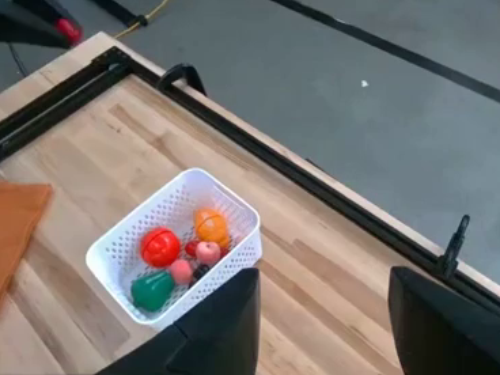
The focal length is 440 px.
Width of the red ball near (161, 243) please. 0.051 m.
